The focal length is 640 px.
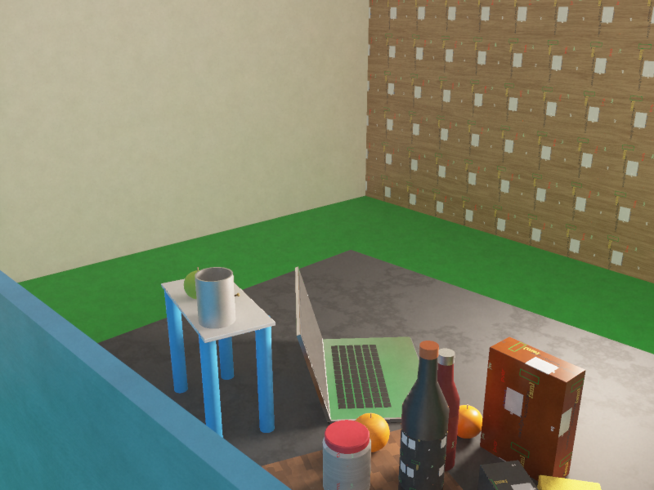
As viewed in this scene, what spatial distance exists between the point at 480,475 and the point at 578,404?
0.210m

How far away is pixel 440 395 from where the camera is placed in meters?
1.010

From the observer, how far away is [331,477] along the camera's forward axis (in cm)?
108.0

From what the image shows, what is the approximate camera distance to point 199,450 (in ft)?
1.237

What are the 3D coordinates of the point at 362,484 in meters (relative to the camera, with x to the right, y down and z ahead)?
(0.061, 0.409, 1.085)

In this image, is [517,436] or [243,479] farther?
[517,436]

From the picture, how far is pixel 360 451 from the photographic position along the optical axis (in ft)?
3.494

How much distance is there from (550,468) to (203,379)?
0.637 metres

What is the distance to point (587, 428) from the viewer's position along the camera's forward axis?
1283 millimetres

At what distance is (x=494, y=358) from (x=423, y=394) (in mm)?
215

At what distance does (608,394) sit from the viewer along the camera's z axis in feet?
4.572

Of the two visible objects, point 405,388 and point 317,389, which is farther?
point 405,388

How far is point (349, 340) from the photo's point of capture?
1.601 m

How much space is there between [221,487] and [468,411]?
95.7 centimetres

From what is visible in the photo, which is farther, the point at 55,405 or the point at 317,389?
the point at 317,389

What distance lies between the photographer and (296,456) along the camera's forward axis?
47.48 inches

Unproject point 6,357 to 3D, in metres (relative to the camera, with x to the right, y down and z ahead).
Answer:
(-0.314, 0.110, 0.625)
